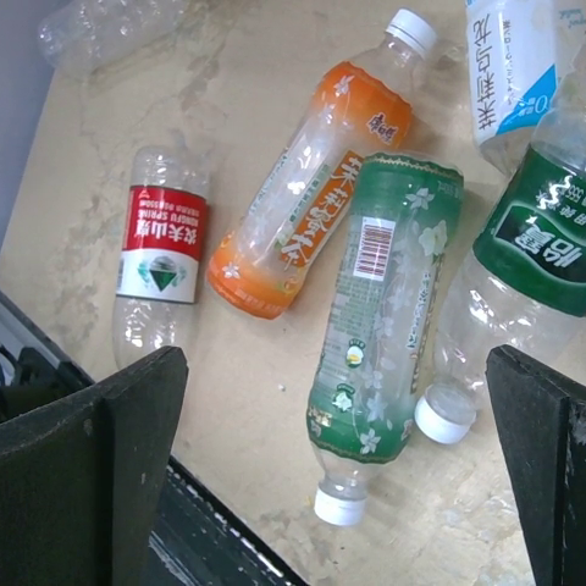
Q1. If you cut the photo vertically between the red-labelled bottle @ (159, 250) and the green flowered bottle @ (382, 305), would the green flowered bottle @ (382, 305) be on the right-hand piece?
A1. yes

Q2. Viewing this image upside down (turned, not mirrored), which side of the green flowered bottle @ (382, 305) is the red-labelled bottle @ (159, 250) on, left or right?
A2. right

